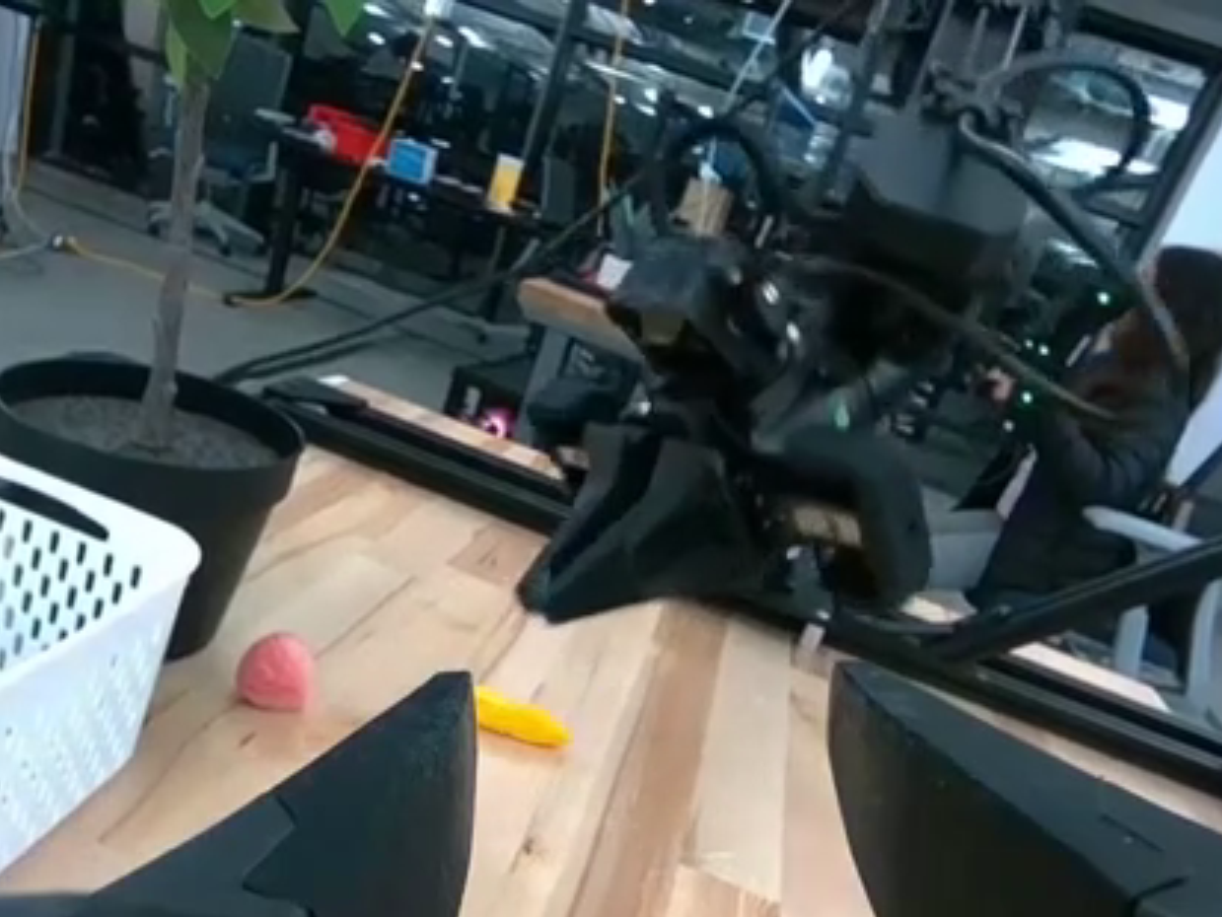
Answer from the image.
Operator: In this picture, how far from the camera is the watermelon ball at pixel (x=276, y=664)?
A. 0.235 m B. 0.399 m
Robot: B
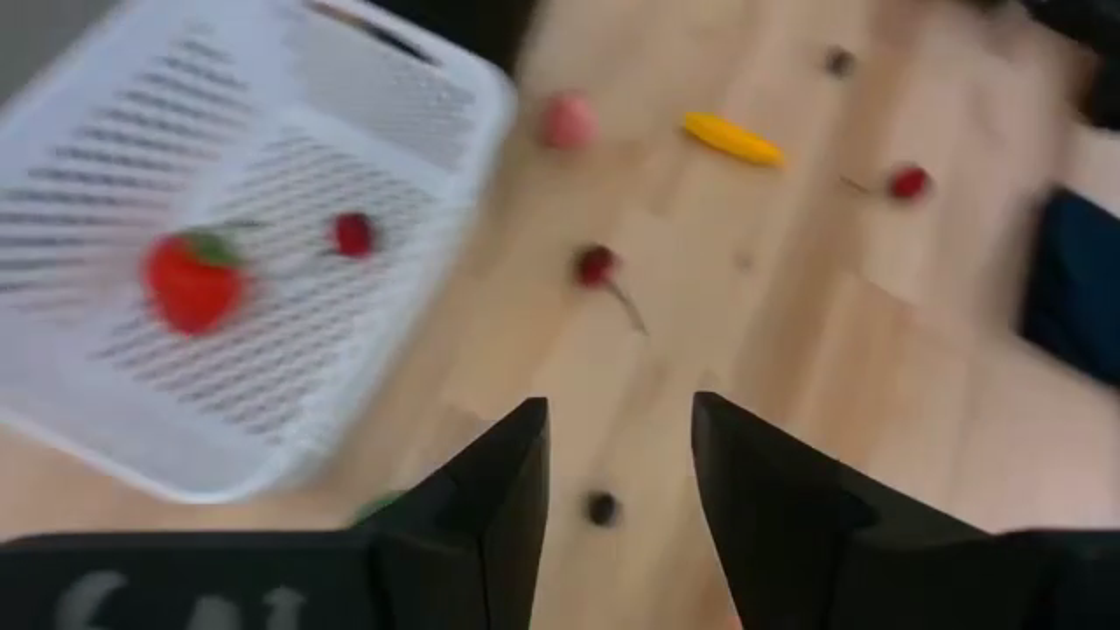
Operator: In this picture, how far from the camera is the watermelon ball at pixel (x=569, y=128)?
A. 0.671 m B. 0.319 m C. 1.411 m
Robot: B
